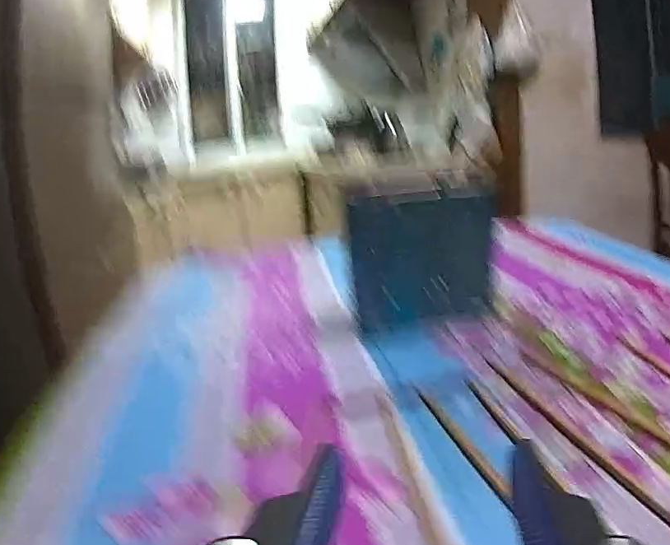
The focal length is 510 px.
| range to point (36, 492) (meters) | 0.291 |
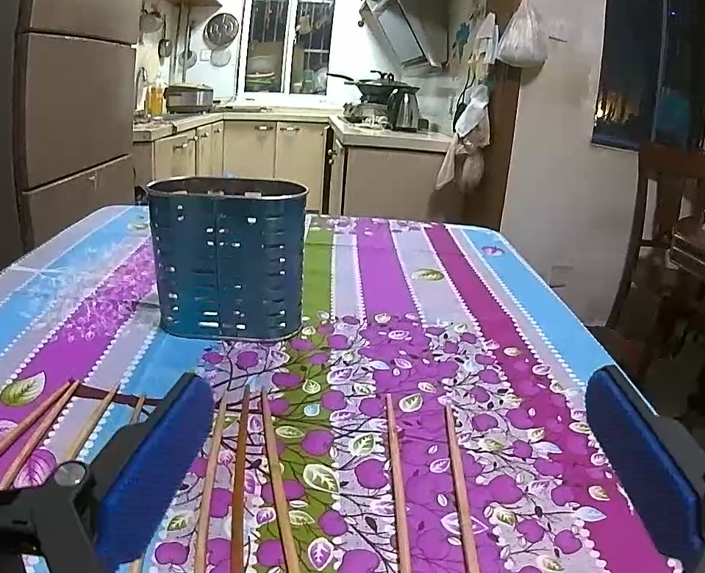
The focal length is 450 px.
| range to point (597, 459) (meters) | 0.292 |
